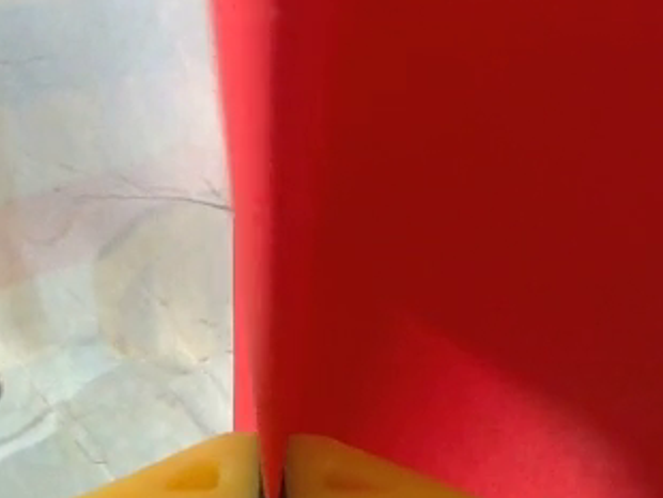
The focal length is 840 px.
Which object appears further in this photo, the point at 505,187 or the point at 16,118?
the point at 16,118

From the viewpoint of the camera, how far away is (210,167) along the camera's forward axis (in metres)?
0.142

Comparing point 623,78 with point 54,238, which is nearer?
point 623,78

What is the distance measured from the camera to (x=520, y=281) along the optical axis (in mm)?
91

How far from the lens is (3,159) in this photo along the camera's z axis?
22.6 cm

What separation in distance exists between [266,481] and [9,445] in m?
0.270

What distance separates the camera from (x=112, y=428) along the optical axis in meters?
0.220

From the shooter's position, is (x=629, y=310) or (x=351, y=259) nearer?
(x=629, y=310)

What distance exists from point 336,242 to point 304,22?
0.094 feet

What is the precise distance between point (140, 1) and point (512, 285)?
3.43 inches

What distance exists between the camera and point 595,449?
9.2 centimetres

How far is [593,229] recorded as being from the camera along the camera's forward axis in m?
0.083

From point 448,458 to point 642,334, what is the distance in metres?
0.035

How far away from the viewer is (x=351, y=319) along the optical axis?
11.3cm

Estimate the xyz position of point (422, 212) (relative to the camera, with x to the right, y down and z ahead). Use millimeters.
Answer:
(10, -4, 98)

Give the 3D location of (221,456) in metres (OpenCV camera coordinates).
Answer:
(-0.011, 0.020, 0.084)

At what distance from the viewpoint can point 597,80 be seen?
0.252ft

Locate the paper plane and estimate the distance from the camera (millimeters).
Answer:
[612, 182], 80 millimeters
